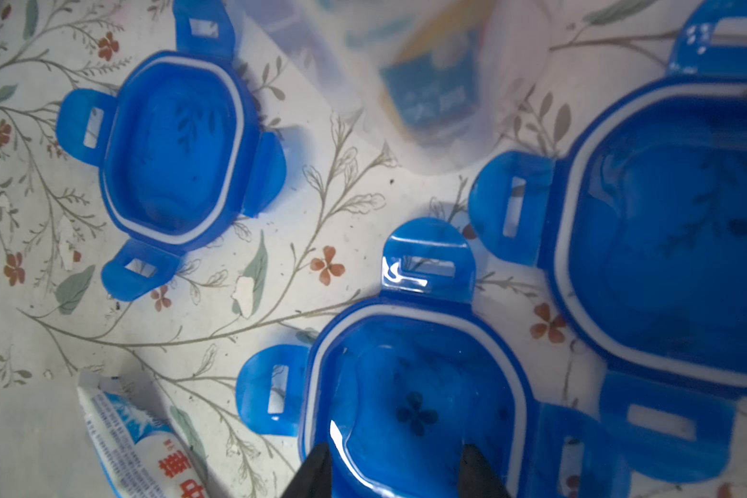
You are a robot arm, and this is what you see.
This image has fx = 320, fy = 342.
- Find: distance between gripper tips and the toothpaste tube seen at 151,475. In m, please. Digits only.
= 0.112
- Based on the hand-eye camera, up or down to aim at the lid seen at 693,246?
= up
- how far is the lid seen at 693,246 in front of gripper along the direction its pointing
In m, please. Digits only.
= 0.028
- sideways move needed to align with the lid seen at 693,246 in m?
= right 0.088
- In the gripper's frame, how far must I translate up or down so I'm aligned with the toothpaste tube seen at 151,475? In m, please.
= down 0.040
